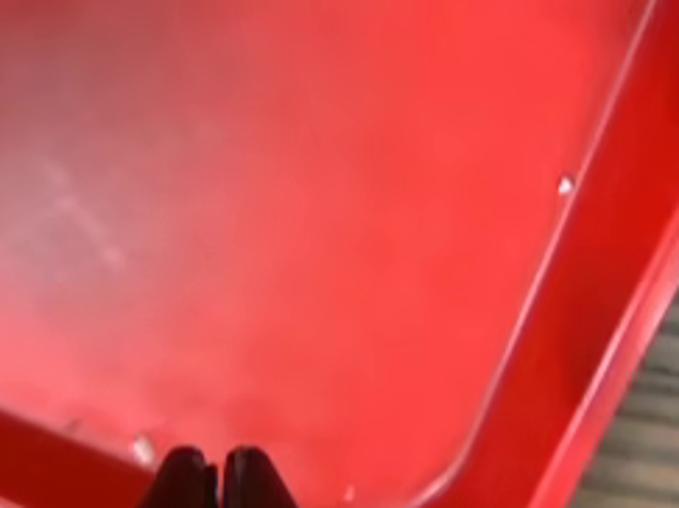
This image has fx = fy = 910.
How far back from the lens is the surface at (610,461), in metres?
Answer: around 0.172 m
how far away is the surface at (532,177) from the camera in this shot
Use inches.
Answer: around 5.8 in
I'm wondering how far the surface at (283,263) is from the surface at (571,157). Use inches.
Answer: around 2.1 in
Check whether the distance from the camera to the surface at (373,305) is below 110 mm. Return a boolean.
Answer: false
